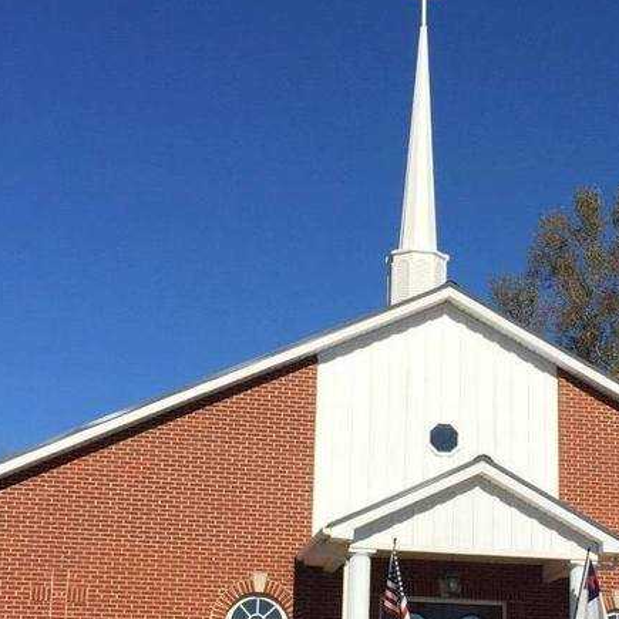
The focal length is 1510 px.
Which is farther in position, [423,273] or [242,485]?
[423,273]

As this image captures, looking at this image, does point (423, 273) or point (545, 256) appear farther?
point (545, 256)

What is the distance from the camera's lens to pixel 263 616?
23.3 meters

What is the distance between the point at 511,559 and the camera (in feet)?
75.4

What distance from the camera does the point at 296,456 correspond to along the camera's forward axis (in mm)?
23963

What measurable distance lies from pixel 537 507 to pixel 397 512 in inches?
83.5

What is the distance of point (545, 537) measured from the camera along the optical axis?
878 inches

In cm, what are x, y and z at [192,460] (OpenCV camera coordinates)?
(-182, 236, 2361)

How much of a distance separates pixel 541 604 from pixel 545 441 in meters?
2.68

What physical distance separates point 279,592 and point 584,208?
83.5ft

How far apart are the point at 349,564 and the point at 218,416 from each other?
3.52 m

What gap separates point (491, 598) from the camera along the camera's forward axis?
24.0 m

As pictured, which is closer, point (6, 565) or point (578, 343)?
point (6, 565)

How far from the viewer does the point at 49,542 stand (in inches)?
899

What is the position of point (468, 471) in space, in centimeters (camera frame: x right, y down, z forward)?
(236, 241, 2219)

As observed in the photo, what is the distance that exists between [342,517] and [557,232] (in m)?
25.5

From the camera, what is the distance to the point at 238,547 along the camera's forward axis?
76.7 ft

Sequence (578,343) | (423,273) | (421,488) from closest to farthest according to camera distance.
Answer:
(421,488) < (423,273) < (578,343)

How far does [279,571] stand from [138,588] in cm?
219

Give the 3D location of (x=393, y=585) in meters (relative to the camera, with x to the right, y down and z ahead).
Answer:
(1.21, 3.98, 21.53)

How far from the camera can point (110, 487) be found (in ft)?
76.3

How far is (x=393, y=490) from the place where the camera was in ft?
78.9

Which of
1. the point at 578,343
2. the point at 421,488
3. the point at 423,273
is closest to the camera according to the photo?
the point at 421,488
